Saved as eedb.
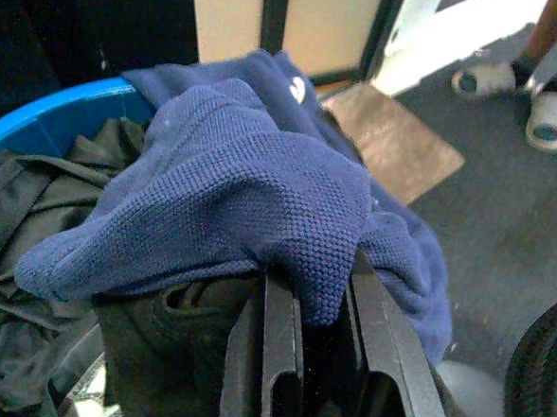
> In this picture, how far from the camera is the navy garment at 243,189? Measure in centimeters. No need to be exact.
Approx. 9 cm.
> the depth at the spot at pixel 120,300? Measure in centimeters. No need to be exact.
Approx. 12 cm.
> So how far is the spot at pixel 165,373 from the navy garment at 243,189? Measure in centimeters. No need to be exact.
Approx. 7 cm.
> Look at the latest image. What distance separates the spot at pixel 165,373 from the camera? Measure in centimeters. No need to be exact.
Approx. 12 cm.
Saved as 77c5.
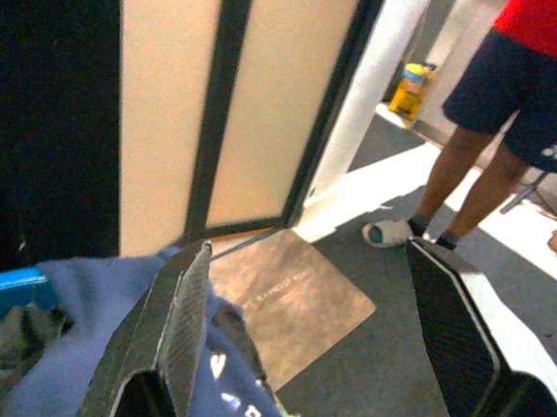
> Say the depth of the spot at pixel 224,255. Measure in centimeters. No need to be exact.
Approx. 105 cm.
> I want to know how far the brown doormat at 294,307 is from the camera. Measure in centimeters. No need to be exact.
Approx. 99 cm.
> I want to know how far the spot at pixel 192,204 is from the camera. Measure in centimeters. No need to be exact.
Approx. 93 cm.
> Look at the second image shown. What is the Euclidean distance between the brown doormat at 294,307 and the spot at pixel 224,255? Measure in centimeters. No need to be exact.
Approx. 23 cm.
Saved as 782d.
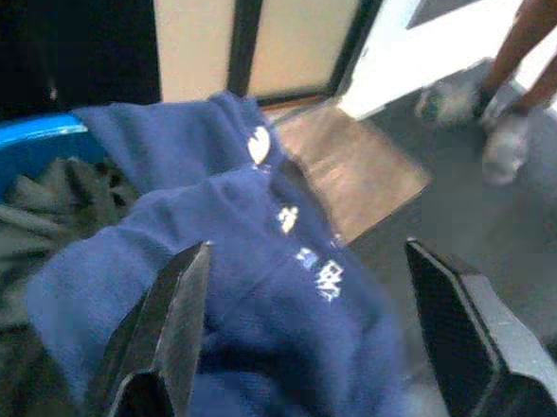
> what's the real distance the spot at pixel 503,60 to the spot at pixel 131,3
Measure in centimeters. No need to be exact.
Approx. 105 cm.
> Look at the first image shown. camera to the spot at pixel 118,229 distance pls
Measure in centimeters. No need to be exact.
Approx. 10 cm.
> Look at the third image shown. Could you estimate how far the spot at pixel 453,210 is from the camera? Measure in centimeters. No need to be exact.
Approx. 96 cm.
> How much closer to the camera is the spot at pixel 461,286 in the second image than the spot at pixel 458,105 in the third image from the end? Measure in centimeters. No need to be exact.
97 cm.
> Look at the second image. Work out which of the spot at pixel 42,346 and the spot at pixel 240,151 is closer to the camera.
The spot at pixel 42,346.
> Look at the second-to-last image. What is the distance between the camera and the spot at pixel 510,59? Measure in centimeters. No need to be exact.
Approx. 90 cm.
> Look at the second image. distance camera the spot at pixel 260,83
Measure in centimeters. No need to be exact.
Approx. 82 cm.
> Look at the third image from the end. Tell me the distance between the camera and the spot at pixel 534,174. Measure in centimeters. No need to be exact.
Approx. 96 cm.
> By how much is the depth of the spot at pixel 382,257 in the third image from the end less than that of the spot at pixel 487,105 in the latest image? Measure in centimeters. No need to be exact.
99 cm.
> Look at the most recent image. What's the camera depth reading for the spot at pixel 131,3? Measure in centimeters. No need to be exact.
Approx. 28 cm.
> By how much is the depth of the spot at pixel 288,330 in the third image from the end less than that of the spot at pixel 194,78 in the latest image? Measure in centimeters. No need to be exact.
74 cm.
